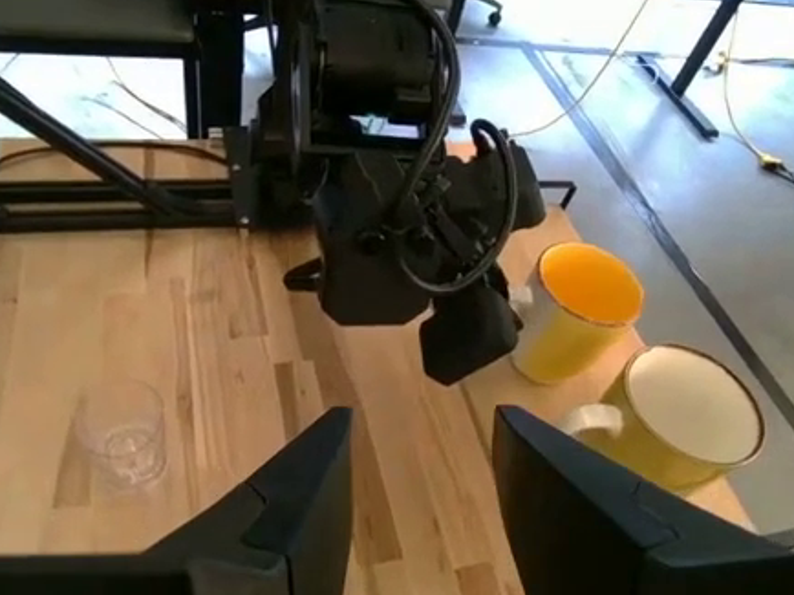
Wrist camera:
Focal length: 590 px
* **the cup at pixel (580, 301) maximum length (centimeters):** 12
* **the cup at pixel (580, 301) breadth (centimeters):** 8
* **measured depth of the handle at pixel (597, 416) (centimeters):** 38
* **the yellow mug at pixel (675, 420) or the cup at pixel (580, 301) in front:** yellow mug
